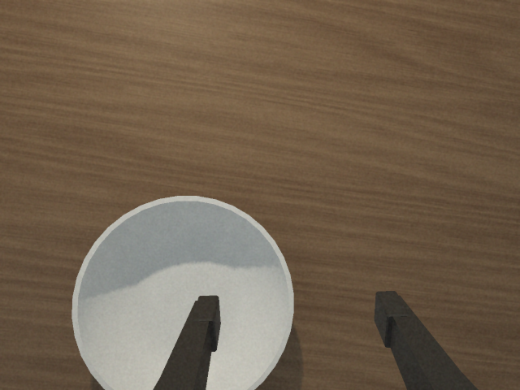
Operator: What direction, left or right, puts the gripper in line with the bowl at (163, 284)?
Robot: left
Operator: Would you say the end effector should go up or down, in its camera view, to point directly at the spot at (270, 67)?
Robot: up
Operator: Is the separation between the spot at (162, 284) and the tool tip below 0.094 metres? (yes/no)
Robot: no
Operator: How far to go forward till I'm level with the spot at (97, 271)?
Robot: approximately 0.087 metres
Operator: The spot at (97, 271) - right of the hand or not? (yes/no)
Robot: no
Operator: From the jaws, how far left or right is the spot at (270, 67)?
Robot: 0.007 metres left
